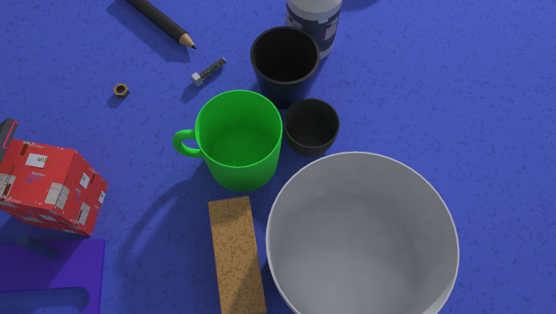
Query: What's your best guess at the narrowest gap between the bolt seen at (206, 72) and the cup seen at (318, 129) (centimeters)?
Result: 12
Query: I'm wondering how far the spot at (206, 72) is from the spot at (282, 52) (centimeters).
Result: 10
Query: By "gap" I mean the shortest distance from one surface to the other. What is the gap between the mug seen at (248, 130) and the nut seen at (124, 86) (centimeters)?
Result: 11
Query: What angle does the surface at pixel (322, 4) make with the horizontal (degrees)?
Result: 54
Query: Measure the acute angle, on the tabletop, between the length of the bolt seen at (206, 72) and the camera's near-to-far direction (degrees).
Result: 46
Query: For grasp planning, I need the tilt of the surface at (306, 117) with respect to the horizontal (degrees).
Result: 71
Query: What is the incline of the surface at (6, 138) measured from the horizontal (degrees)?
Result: 43
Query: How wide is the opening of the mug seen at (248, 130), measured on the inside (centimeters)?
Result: 8
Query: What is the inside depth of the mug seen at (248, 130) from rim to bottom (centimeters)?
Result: 8
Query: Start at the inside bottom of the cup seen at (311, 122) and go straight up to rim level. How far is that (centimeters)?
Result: 4
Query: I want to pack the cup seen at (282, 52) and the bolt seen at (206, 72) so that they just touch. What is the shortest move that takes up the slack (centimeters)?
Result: 5
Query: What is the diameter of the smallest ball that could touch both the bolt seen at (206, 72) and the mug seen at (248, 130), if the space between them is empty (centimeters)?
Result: 7
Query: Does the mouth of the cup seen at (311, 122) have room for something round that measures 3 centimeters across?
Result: yes
